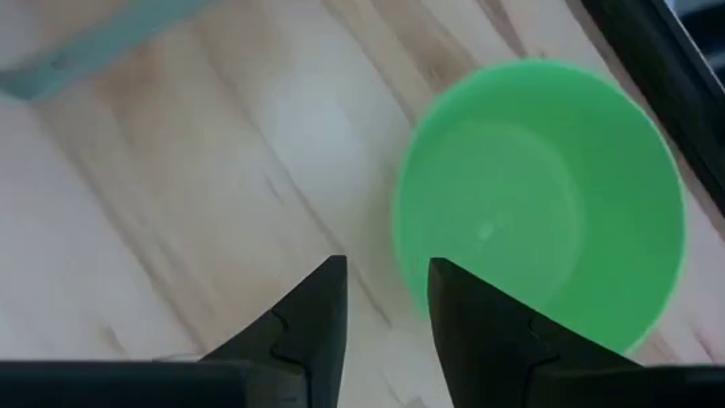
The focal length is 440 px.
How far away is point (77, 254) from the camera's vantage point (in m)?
0.174

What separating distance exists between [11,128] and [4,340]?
3.38 inches

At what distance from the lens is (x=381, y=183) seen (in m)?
0.202

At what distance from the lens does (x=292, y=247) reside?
0.191 metres

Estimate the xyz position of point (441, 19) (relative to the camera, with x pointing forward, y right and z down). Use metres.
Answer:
(0.214, 0.038, -0.091)

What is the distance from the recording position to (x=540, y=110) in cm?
19.8

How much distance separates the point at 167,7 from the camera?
189mm

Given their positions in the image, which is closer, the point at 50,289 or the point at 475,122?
the point at 50,289

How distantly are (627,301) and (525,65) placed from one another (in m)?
0.105

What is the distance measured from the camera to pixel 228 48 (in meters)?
0.193

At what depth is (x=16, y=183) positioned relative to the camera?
172mm

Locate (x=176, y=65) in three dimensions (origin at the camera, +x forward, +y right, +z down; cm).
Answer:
(18.8, -8.2, -6.2)

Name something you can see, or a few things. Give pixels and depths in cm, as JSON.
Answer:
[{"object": "green mini bowl", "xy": [540, 196], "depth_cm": 21.3}]

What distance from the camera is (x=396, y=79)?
207 millimetres

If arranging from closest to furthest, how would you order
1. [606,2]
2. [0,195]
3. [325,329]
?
[325,329] → [0,195] → [606,2]

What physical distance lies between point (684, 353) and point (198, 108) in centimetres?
26.6

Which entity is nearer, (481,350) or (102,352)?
(481,350)

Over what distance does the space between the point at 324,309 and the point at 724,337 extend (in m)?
0.253
